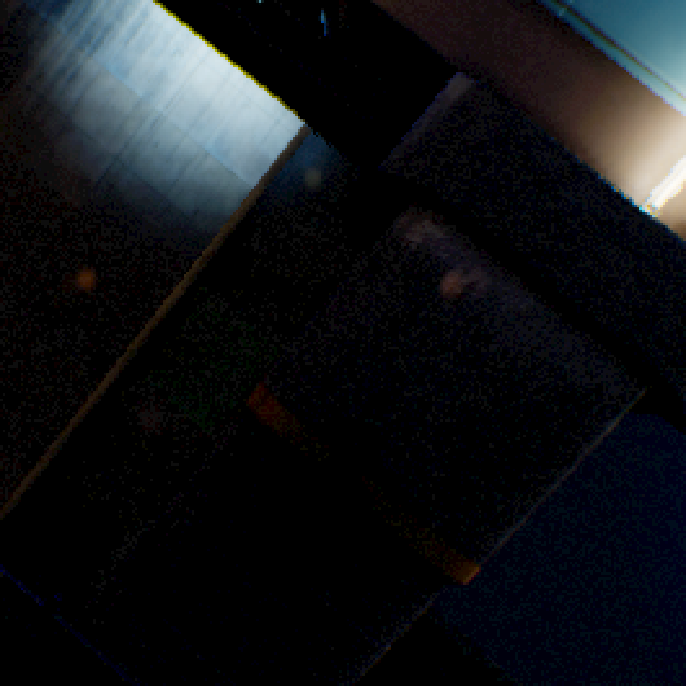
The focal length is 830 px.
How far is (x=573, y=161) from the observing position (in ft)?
29.5

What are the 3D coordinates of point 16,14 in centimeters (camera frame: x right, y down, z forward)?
(-770, -780, 1816)

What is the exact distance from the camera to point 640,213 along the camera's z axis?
29.7 feet

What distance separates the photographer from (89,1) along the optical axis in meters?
18.1

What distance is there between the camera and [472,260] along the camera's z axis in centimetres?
930

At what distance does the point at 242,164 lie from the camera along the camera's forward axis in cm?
1859

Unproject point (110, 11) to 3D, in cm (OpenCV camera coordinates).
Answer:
(-542, -773, 1809)

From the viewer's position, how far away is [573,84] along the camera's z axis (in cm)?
964

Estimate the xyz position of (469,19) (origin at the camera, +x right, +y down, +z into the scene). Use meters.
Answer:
(1.42, -3.79, 9.55)

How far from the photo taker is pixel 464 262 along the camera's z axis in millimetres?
9305

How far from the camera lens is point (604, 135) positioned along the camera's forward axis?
9.73 m

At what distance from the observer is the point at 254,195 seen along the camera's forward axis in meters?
19.8
